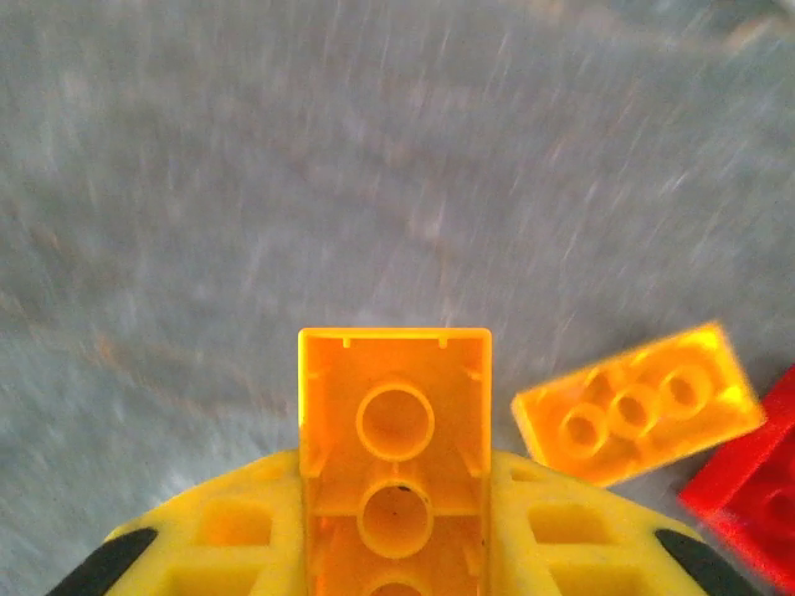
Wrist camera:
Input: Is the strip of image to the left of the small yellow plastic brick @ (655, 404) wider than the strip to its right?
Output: yes
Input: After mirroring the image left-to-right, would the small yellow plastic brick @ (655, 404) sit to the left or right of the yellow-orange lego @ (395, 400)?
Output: left
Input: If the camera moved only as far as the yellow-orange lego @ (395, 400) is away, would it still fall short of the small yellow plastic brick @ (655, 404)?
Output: yes
